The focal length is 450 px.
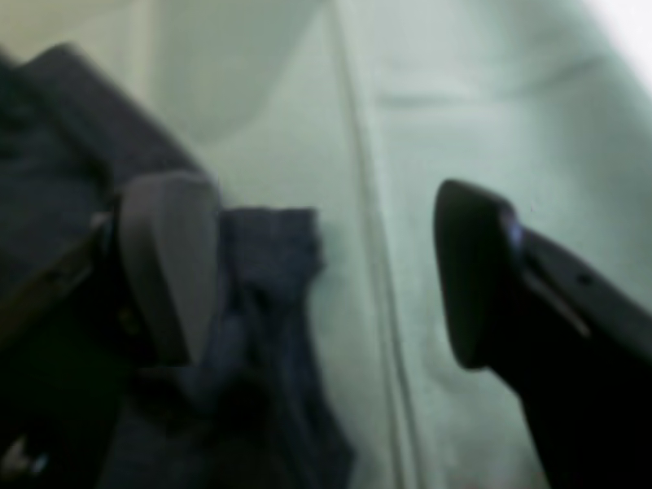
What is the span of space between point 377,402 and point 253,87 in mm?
190

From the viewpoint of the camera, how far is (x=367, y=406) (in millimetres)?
189

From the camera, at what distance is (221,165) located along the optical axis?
9.73 inches

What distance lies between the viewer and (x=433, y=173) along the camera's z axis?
0.232 meters

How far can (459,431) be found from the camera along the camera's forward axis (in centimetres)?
18.1

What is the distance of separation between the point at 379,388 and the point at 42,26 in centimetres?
33.9

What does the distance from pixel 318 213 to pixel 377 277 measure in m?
0.045

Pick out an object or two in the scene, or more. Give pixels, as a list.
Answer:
- fabric (265, 277)

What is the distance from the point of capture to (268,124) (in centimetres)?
25.4

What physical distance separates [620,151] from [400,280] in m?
0.132

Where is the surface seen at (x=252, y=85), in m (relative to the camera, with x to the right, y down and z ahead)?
(-0.044, -0.095, 0.267)

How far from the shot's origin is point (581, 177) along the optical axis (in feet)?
0.736

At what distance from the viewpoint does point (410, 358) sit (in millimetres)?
193

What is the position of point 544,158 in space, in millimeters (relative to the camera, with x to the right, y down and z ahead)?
(113, -44, 230)

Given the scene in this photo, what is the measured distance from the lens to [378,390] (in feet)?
0.626
